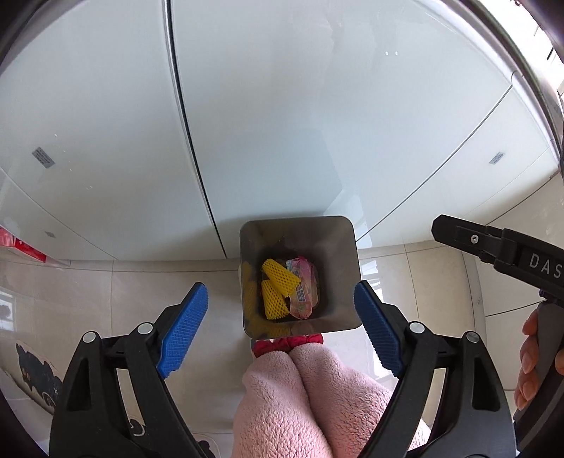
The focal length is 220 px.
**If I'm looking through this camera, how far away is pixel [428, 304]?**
Depth: 0.716 m.

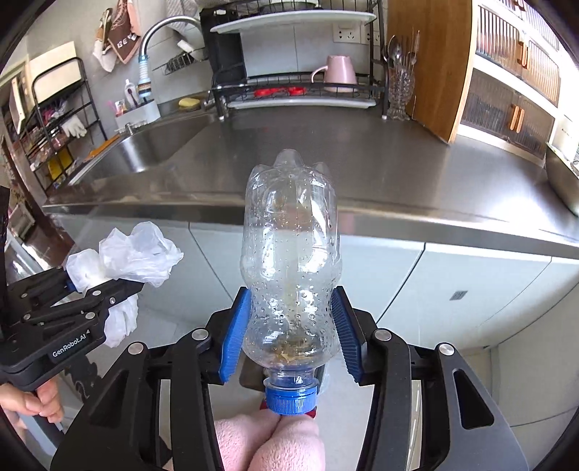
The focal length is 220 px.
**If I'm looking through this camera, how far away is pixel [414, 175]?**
Depth: 0.267 m.

